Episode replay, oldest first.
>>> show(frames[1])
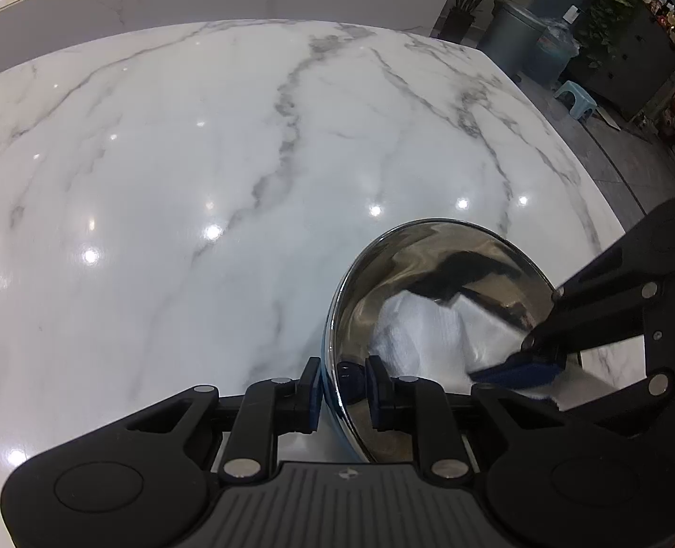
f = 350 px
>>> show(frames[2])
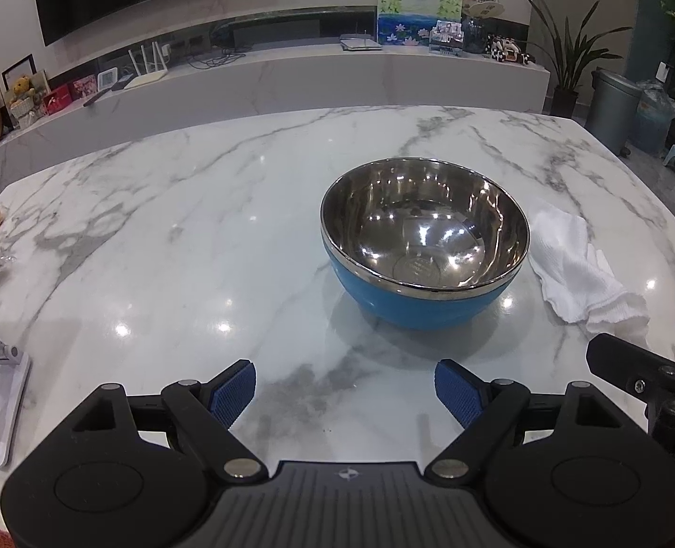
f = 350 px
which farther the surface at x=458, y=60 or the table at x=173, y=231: surface at x=458, y=60
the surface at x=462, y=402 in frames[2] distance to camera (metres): 0.113
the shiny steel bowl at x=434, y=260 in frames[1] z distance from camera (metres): 0.183
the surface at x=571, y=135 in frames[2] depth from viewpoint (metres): 0.486
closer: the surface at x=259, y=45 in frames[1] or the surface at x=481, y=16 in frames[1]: surface at x=259, y=45 in frames[1]
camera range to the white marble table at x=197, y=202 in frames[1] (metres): 0.221
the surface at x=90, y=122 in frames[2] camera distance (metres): 1.281
